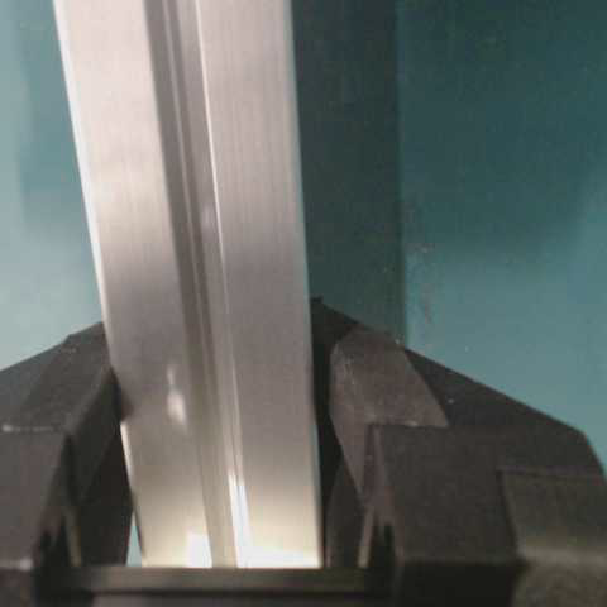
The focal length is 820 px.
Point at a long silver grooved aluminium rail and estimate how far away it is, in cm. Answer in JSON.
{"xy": [181, 85], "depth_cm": 11.0}
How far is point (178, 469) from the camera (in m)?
0.124
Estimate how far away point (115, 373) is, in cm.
11.9
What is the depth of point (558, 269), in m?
0.177
